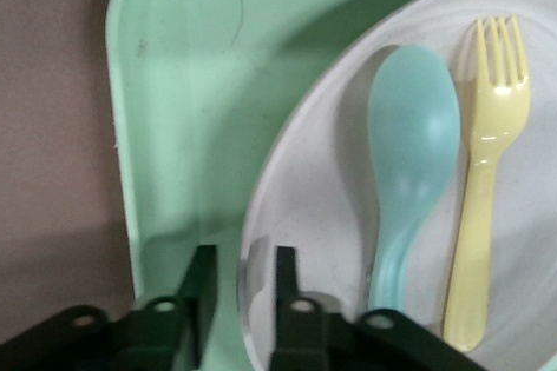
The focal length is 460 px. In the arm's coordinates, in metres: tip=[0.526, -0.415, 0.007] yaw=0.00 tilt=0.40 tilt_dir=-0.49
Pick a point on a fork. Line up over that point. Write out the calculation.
Fork: pixel (502, 93)
Spot straight below the gripper: (245, 294)
Offset right in the image ≈ 0.090 m
Offset up in the image ≈ 0.070 m
Image right, in the arm's axes = (cos(yaw), sin(yaw)) = (cos(0.00), sin(0.00)) = (1.000, 0.000)
Image up, in the arm's axes = (-sin(yaw), cos(yaw)) = (0.000, 1.000)
Move = offset right × image right + offset up × image up = 0.090 × (1.000, 0.000) + 0.070 × (0.000, 1.000) = (0.090, 0.070) m
New position = tip + move = (0.526, -0.415) + (0.090, 0.070) = (0.616, -0.345) m
Distance to move = √(0.090² + 0.070²) = 0.114 m
Lined up before moving (within 0.02 m)? 0.114 ≥ 0.02, so no
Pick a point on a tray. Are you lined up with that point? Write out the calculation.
Tray: pixel (235, 7)
Spot straight below the gripper: (245, 294)
Offset right in the image ≈ 0.000 m
Offset up in the image ≈ 0.101 m
Image right, in the arm's axes = (cos(yaw), sin(yaw)) = (cos(0.00), sin(0.00)) = (1.000, 0.000)
Image up, in the arm's axes = (-sin(yaw), cos(yaw)) = (0.000, 1.000)
Move = offset right × image right + offset up × image up = 0.000 × (1.000, 0.000) + 0.101 × (0.000, 1.000) = (0.000, 0.101) m
New position = tip + move = (0.526, -0.415) + (0.000, 0.101) = (0.526, -0.314) m
Distance to move = √(0.000² + 0.101²) = 0.101 m
Lined up (within 0.02 m)? 0.101 ≥ 0.02, so no
